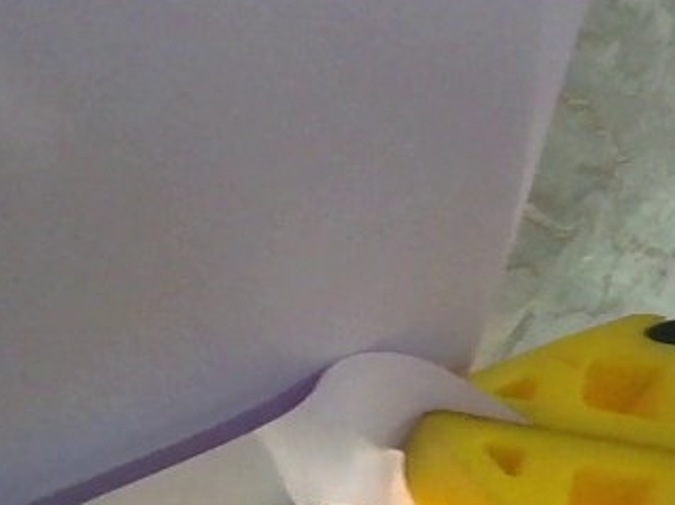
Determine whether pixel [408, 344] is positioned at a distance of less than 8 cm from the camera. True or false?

false

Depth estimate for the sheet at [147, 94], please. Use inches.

2.7 in

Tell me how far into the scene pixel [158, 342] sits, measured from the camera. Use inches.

3.1 in

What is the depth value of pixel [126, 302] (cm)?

7.3 cm

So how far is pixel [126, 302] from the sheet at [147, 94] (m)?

0.018 m

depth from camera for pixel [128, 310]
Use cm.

7.3 cm

